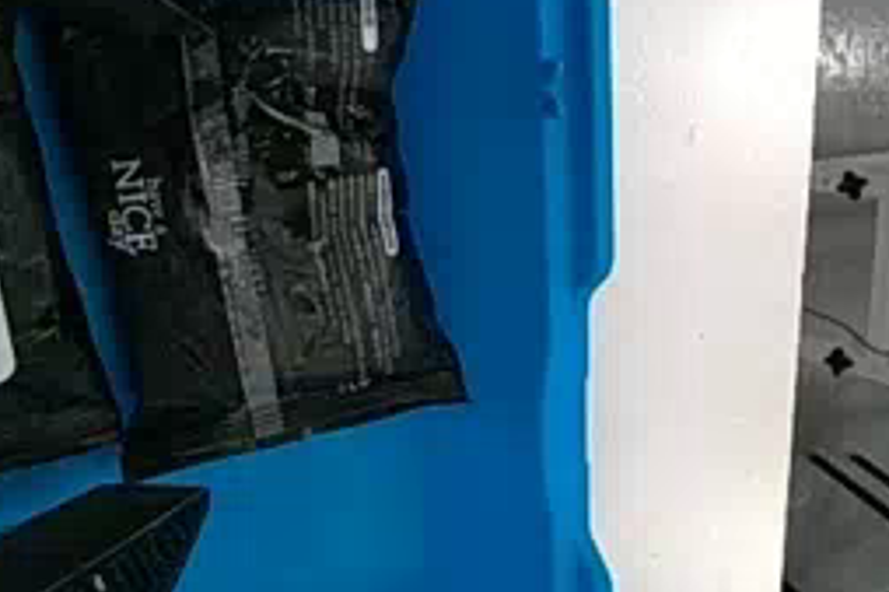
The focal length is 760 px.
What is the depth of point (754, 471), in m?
0.368
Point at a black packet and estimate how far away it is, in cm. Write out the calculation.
Pixel: (232, 120)
Edges: (88, 195), (401, 165)
Size in the image = √((401 − 88)² + (195 − 165)²) = 314 px
Actual size ≈ 7.7 cm
Distance = focal length × actual size / size in the image = 760 × 7.7 / 314 = 18.6 cm
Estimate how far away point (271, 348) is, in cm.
19.4
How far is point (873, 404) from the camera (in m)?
1.894
